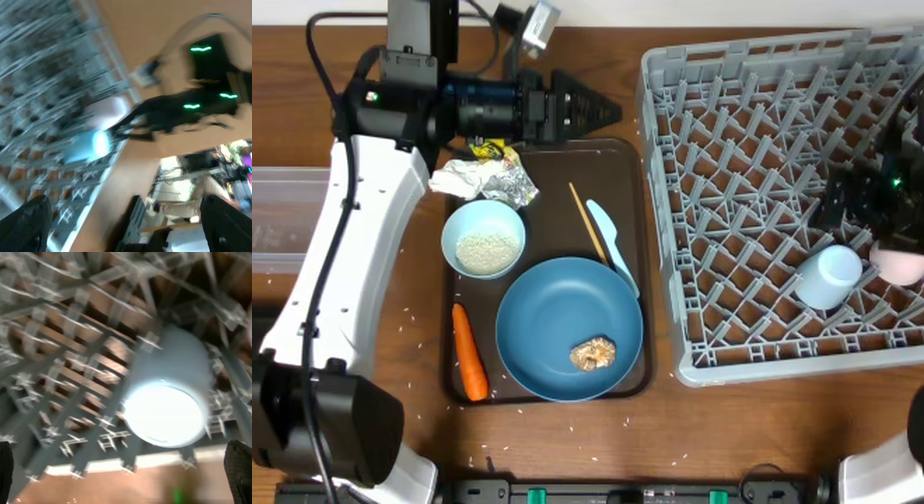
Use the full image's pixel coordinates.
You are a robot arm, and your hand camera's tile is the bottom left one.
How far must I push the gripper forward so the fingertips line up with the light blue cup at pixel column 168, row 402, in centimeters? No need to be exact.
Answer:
Approximately 5 centimeters.
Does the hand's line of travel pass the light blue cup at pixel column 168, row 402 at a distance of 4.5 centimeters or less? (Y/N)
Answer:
Y
